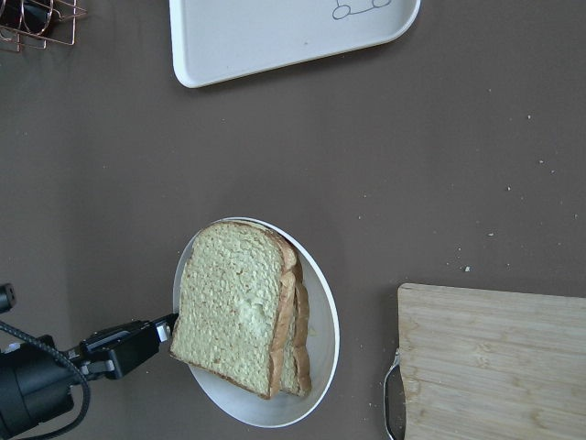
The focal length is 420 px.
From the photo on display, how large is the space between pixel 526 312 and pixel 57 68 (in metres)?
0.744

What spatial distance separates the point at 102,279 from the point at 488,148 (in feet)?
1.912

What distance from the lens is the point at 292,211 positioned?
464 millimetres

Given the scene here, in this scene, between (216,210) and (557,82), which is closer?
(557,82)

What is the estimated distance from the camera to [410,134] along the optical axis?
15.25 inches

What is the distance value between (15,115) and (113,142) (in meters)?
0.301

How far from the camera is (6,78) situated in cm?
78.3

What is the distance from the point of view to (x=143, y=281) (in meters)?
0.614

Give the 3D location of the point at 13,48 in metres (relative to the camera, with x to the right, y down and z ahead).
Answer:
(-0.507, -0.308, 0.760)

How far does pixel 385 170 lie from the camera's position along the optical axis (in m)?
0.403

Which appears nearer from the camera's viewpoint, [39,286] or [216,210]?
[216,210]

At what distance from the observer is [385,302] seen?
41.1 centimetres

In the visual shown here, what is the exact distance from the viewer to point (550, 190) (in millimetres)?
331

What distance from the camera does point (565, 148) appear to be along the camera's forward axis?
323 millimetres

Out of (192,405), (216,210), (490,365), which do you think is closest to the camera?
(490,365)

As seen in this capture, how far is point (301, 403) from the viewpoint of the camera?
1.353 feet

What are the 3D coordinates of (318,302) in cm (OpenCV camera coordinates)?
(2.3, 8.2, 41.4)

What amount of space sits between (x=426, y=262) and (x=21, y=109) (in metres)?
0.756

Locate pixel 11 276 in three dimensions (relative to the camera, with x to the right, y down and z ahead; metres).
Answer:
(-0.559, 0.114, 0.834)

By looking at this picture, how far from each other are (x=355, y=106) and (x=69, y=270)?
57.1 centimetres

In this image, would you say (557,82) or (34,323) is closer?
(557,82)

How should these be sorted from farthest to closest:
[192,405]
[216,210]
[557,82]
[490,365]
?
[192,405] → [216,210] → [490,365] → [557,82]

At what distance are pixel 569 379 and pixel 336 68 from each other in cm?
33.3
